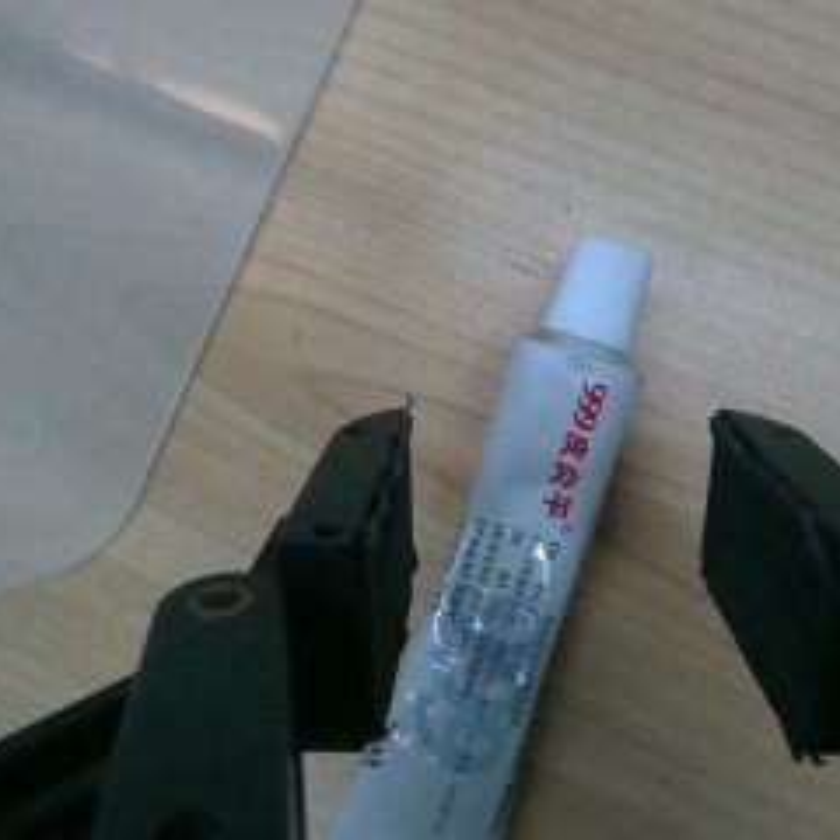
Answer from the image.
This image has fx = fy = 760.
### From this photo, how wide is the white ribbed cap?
13 mm

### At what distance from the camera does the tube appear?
119 mm

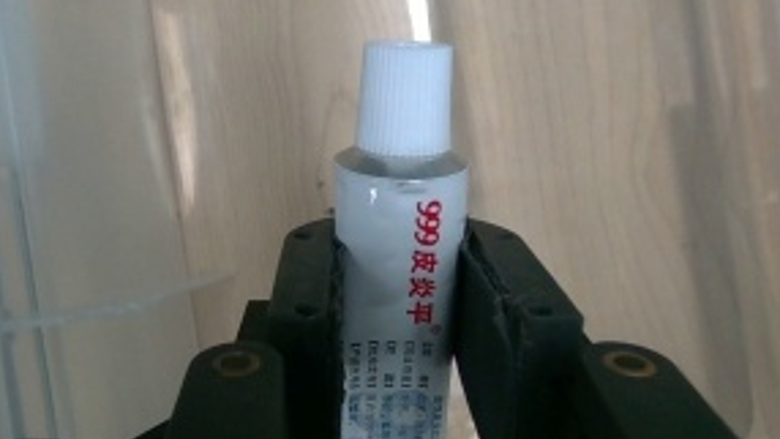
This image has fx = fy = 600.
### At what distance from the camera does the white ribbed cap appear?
91 mm

